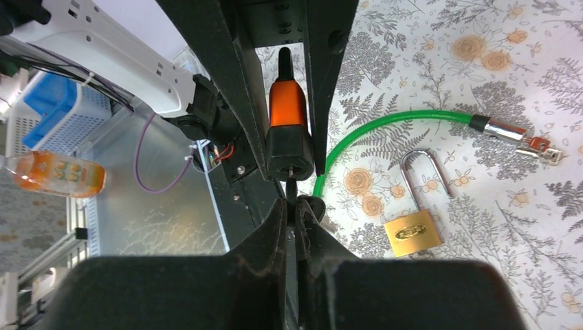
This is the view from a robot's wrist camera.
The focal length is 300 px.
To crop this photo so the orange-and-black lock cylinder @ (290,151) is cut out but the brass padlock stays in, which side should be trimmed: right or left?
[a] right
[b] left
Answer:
[b]
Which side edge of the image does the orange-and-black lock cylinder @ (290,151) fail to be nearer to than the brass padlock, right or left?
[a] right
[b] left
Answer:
[a]
